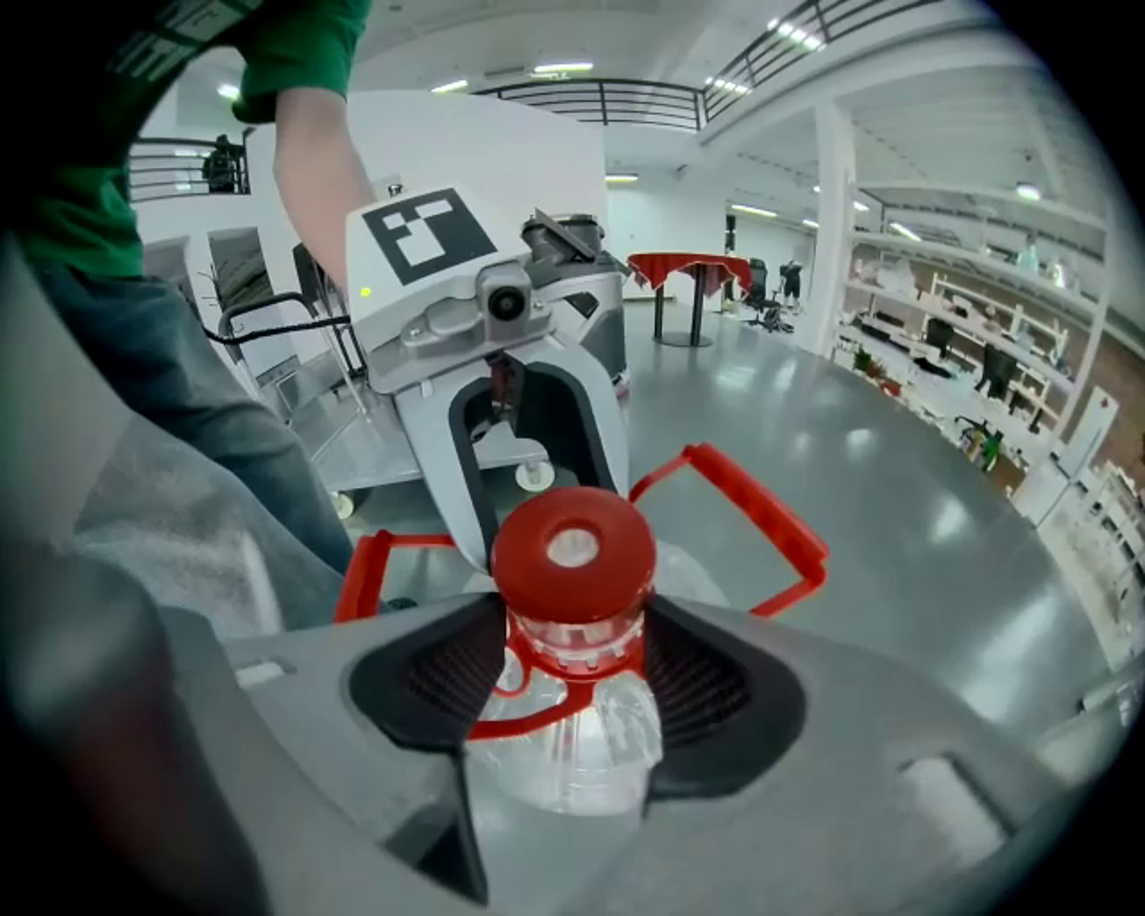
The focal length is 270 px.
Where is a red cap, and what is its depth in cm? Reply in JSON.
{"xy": [542, 589], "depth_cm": 8.8}
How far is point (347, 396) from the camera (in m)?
2.127
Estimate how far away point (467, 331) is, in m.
0.130
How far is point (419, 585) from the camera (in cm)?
62.6
